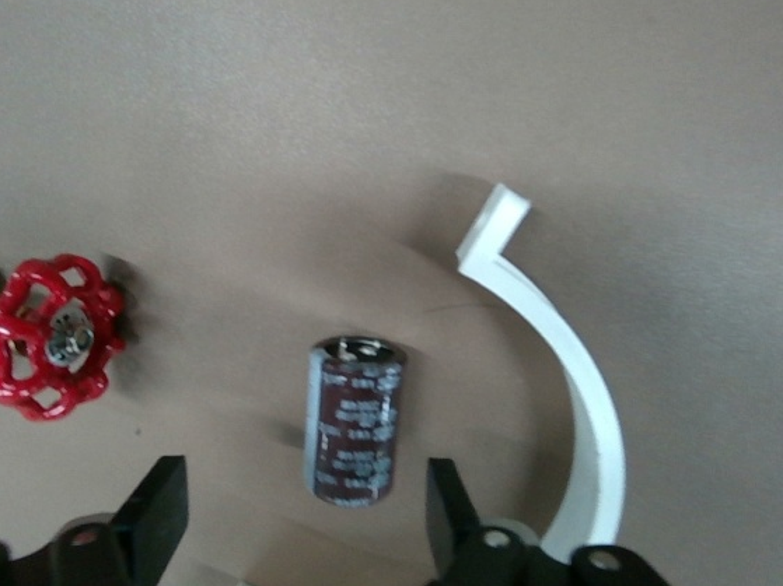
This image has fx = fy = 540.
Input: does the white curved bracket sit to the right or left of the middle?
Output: right
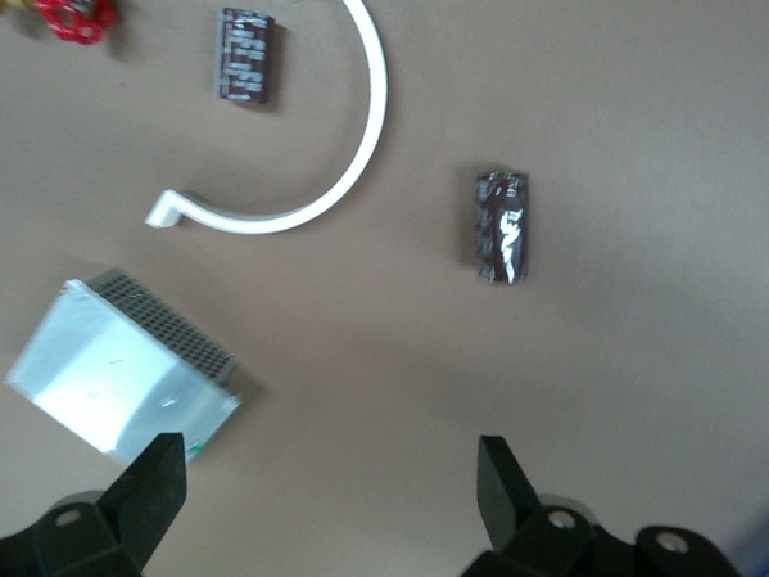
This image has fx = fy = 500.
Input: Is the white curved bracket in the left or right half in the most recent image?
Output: left
